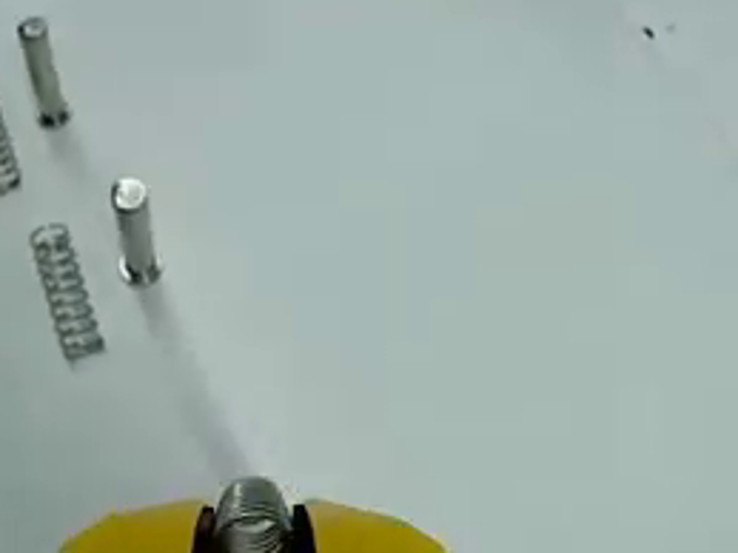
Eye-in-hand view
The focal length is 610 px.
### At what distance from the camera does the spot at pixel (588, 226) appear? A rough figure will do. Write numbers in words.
Twenty-nine centimetres.

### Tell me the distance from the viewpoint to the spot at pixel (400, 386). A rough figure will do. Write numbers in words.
Twenty-three centimetres.

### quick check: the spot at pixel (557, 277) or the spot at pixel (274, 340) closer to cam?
The spot at pixel (274, 340).

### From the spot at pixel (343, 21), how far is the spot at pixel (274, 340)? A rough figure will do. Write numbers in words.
Eighteen centimetres.

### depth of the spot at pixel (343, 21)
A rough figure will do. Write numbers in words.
Thirty-one centimetres.

